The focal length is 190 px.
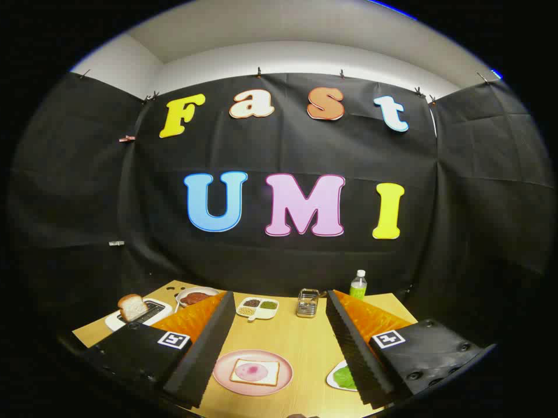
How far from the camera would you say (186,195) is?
89.7 centimetres

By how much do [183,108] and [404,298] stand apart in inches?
74.43

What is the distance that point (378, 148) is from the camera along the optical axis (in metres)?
0.84

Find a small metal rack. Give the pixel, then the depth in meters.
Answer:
(307, 303), 0.615 meters

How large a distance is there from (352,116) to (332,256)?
0.83 meters

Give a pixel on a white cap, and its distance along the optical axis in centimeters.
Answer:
(361, 273), 60.3 centimeters

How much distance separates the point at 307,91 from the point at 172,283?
4.738 ft

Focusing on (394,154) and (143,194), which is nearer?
(394,154)

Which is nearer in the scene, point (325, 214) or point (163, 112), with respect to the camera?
point (325, 214)

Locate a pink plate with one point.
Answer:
(224, 371)

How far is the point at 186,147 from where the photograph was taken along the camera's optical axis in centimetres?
90.4

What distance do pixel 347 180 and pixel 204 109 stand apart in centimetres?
91.3

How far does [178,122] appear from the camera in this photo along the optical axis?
0.92 meters

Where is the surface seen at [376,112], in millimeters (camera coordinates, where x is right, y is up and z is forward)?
(551, 645, 852)

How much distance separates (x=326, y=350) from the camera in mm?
395

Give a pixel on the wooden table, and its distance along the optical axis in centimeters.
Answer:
[291,334], 49.8 centimeters

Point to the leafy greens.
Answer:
(343, 378)

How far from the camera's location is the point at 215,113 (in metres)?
0.90

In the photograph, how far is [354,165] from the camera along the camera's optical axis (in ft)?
2.76

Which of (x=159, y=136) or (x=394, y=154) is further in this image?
(x=159, y=136)

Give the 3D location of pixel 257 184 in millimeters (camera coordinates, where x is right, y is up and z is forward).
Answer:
(-97, 127, 861)

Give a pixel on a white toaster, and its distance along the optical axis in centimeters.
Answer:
(146, 319), 30.8 centimeters

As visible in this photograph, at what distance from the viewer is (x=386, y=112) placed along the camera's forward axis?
85.6 centimetres
